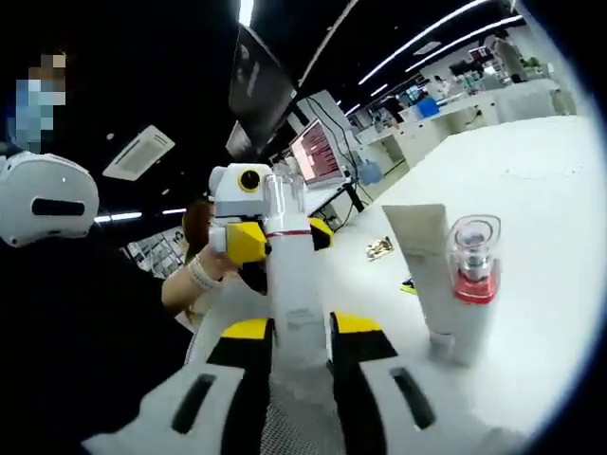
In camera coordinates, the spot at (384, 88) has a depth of 419.1 centimetres.
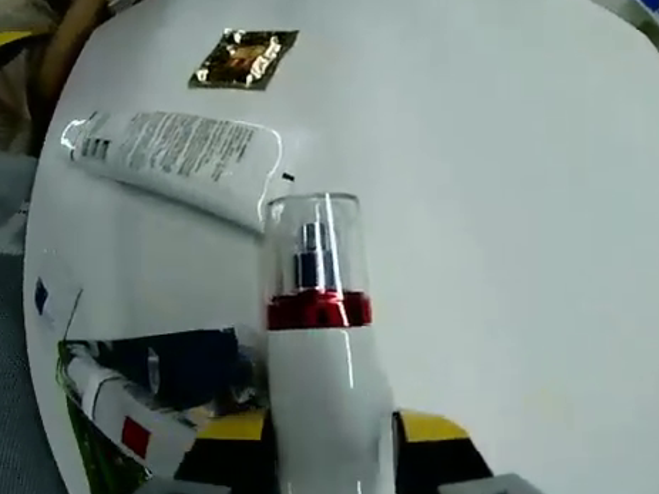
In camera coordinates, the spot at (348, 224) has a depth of 10.7 centimetres.
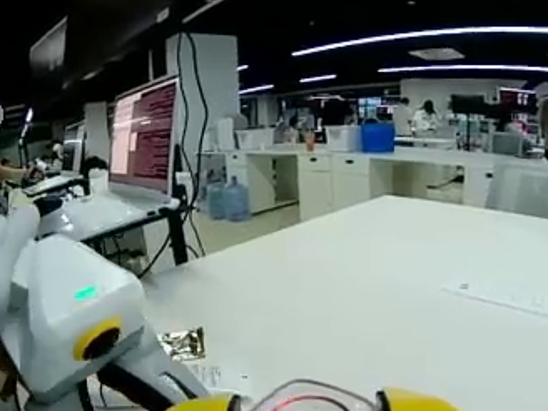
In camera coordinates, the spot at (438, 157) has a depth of 254.0 centimetres.
